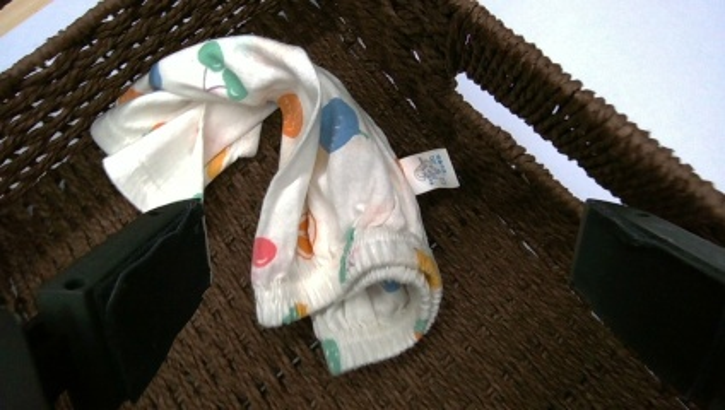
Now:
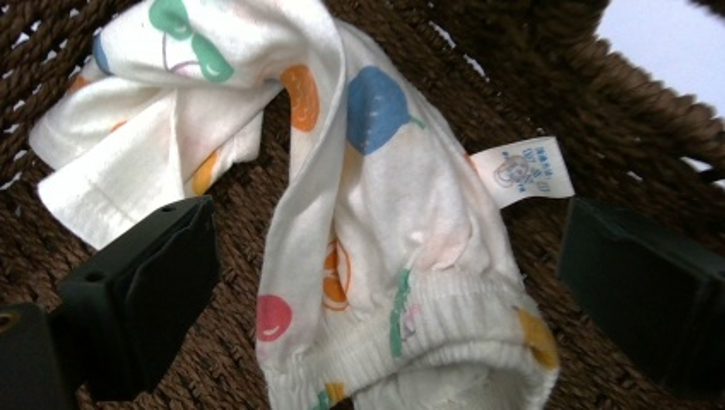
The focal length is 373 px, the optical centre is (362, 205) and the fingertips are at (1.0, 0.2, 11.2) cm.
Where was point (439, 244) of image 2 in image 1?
[373, 211]
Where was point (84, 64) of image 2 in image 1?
[135, 79]
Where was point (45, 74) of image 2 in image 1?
[107, 85]
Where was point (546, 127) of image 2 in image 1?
[450, 145]
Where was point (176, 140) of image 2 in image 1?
[202, 137]
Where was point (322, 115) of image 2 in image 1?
[304, 127]
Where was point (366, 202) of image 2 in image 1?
[329, 183]
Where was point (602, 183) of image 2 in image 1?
[482, 182]
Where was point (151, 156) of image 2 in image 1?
[181, 147]
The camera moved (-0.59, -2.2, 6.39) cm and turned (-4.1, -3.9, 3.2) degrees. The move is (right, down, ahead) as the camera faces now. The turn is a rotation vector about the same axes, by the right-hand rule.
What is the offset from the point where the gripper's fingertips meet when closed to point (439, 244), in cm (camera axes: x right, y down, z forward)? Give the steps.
Match in image 1: (373, 211)
Lens distortion: small
Corrected for the turn = (373, 211) rotated by (4.1, 3.9, -3.2) degrees = (398, 183)
Shift in y = 183 - 244 = -61 px
Pixels from centre = 183 - 205 = -22 px
Depth = (focal length × move down - pixels from centre × move ahead) / shift = (373 × (-2.2) - (-22) × 6.39) / (-61) = (-820.6 - (-140.58)) / (-61) = -680.02 / (-61) = 11.1 cm
Right of the camera = (x - centre x) × depth / focal length = (439 - 362) × 11.1 / 373 = 2.3 cm
Down from the camera = (y - centre y) × depth / focal length = (244 - 205) × 11.1 / 373 = 1.2 cm
Offset = (right, down, depth) - fingertips = (2.3, 1.2, 11.1) - (1.0, 0.2, 11.2) = (1.3, 1.0, -0.1) cm
Is that point where the fingertips would close? yes
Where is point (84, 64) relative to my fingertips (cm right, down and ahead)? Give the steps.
Match in image 1: (135, 79)
Lens distortion: small
Corrected for the turn = (135, 79) rotated by (4.1, 3.9, -3.2) degrees = (156, 66)
Shift in x = 156 - 84 = 72 px
Pixels from centre = 156 - 362 = -206 px
Depth = (focal length × move right - pixels from centre × move ahead) / shift = (373 × (-0.59) - (-206) × 6.39) / 72 = (-220.07 - (-1316.34)) / 72 = 1096.27 / 72 = 15.2 cm
Right of the camera ≈ -11.5 cm
Down from the camera ≈ -5.9 cm
Offset = (right, down, depth) - fingertips = (-11.5, -5.9, 15.2) - (1.0, 0.2, 11.2) = (-12.5, -6.1, 4.0) cm
Is that point where the fingertips would close? no
